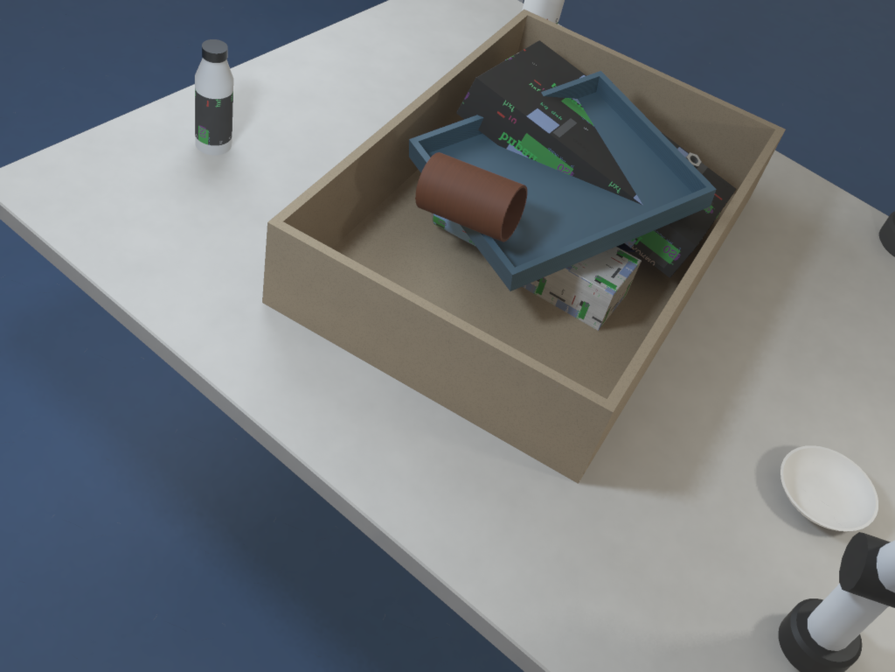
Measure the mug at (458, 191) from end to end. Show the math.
Real size ≈ 12.4 cm
Endpoints: (421, 176), (521, 216)
Apparent size = √((521 - 421)² + (216 - 176)²) = 108 px
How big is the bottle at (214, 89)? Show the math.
Real size ≈ 14.6 cm
Endpoints: (214, 39), (214, 154)
Apparent size = 154 - 39 = 115 px
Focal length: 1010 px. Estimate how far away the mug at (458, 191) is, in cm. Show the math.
Depth = focal length × real size / apparent size = 1010 × 12.4 / 108 = 116.0 cm
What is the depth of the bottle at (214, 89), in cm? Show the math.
Depth = focal length × real size / apparent size = 1010 × 14.6 / 115 = 128.2 cm
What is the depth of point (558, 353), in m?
1.149
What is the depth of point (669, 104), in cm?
139.0
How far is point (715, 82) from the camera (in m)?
2.894
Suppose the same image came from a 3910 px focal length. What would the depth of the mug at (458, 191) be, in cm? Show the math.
Depth = focal length × real size / apparent size = 3910 × 12.4 / 108 = 448.9 cm
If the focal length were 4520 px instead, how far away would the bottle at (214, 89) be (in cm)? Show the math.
Depth = focal length × real size / apparent size = 4520 × 14.6 / 115 = 573.8 cm
